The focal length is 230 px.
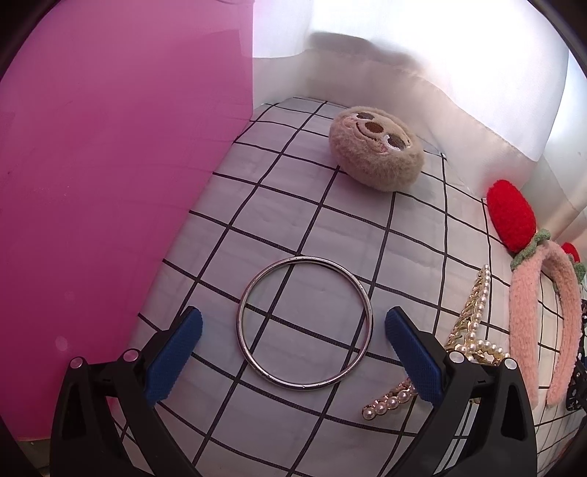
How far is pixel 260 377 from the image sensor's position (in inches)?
3.93

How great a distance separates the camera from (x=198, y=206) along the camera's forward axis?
0.150 metres

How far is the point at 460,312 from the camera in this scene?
0.370ft

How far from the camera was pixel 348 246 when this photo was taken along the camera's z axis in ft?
0.444

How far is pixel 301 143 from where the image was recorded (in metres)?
0.183

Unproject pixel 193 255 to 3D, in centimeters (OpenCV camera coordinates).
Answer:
(-6.3, 0.7, 13.2)

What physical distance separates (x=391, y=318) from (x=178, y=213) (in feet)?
0.463

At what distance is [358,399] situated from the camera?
93 mm

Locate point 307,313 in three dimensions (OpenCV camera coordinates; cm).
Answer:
(0.7, 3.6, 11.6)

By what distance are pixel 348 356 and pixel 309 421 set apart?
41 millimetres

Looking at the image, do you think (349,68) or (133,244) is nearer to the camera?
(133,244)

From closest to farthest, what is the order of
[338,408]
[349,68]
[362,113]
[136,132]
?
[136,132]
[338,408]
[362,113]
[349,68]

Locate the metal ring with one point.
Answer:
[305,325]

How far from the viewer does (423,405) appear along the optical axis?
8.7cm

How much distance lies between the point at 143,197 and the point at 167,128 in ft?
0.120

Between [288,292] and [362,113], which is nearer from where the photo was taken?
[288,292]

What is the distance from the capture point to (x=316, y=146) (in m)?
0.181

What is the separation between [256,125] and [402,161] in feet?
0.474
